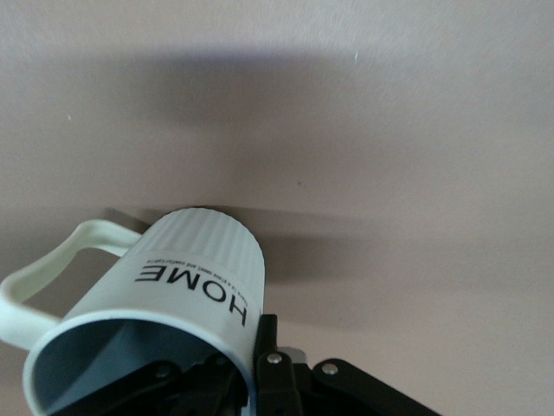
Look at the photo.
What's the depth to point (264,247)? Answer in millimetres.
approx. 204 mm
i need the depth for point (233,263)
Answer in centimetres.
approx. 15.6 cm
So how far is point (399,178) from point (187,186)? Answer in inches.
approx. 4.6 in
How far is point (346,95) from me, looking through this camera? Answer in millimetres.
approx. 166 mm
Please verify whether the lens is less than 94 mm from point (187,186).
nope
